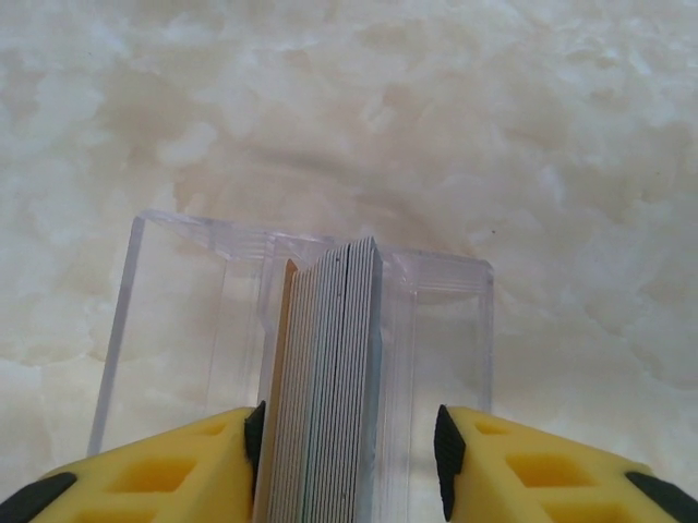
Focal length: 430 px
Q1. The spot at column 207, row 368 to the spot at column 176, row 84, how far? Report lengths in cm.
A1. 12.4

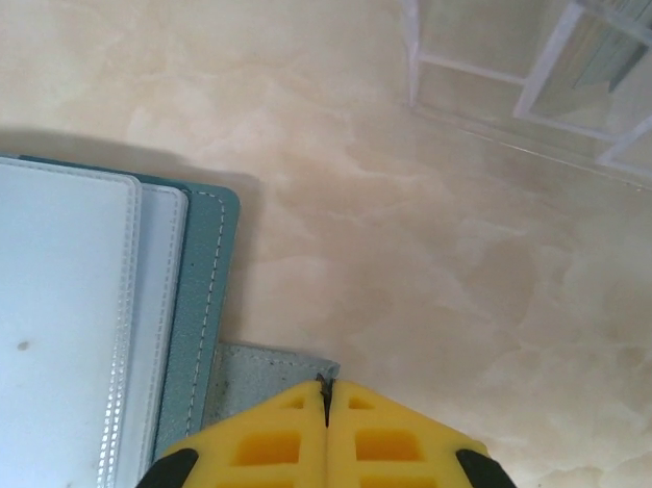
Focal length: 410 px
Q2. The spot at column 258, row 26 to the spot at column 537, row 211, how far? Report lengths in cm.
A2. 10.0

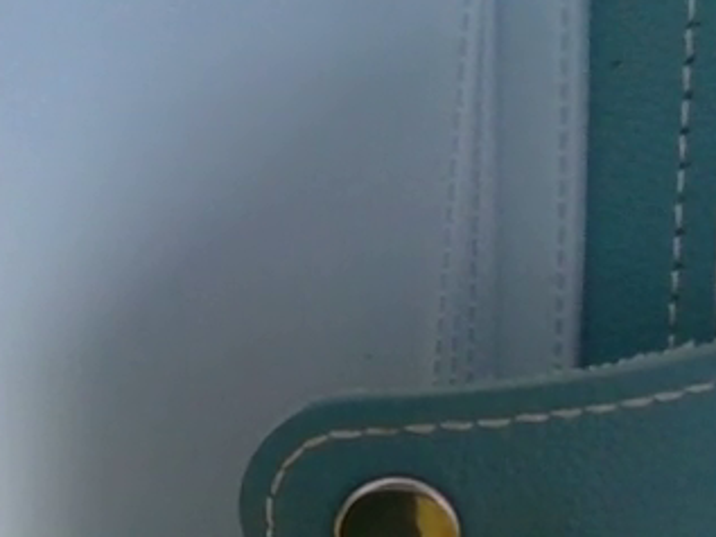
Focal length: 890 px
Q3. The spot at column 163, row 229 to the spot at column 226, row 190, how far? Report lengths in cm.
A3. 0.8

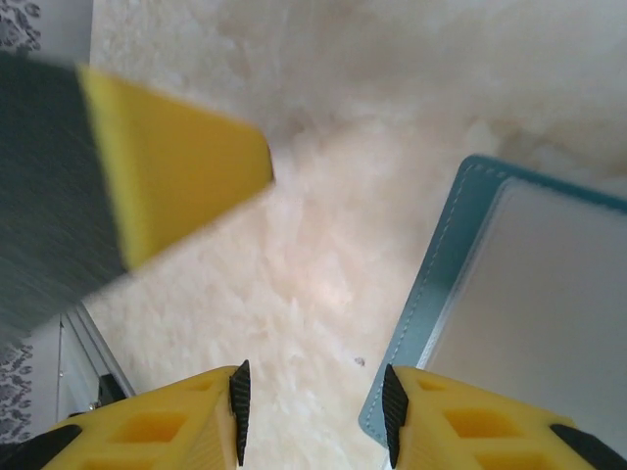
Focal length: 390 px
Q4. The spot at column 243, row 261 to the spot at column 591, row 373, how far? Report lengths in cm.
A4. 16.5

